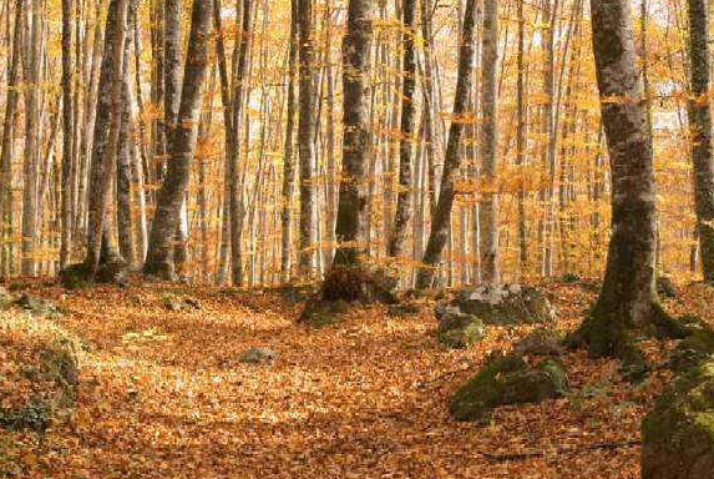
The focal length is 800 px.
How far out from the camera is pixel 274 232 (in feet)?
130

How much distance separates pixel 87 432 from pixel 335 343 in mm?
5158

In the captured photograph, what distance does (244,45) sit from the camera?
20154mm

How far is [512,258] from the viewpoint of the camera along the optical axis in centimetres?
3274

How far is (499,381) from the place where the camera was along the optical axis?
8.76 metres

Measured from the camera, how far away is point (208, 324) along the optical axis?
44.6ft

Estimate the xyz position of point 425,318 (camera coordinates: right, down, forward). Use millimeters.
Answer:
(1171, 1353, 13718)

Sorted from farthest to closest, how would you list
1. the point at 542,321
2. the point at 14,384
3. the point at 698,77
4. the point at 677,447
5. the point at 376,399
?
the point at 698,77, the point at 542,321, the point at 376,399, the point at 14,384, the point at 677,447

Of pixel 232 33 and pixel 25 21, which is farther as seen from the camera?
pixel 25 21

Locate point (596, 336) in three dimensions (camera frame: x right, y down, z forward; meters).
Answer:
(2.65, 1.07, 8.90)

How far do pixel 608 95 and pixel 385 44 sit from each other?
18.9m

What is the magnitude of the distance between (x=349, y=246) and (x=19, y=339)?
20.5ft

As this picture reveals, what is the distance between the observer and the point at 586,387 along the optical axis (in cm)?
809

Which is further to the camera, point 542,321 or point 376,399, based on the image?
point 542,321

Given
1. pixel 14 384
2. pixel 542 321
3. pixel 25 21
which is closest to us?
pixel 14 384

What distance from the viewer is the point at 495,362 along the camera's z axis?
9.18 meters

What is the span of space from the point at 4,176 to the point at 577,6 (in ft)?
55.2

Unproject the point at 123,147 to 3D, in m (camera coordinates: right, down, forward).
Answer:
(-4.90, -1.93, 16.92)

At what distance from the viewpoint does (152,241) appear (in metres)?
16.3

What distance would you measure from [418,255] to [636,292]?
16540 millimetres

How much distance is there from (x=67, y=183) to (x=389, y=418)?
45.4 feet

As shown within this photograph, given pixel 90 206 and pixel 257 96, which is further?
pixel 257 96

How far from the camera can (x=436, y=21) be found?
3671cm
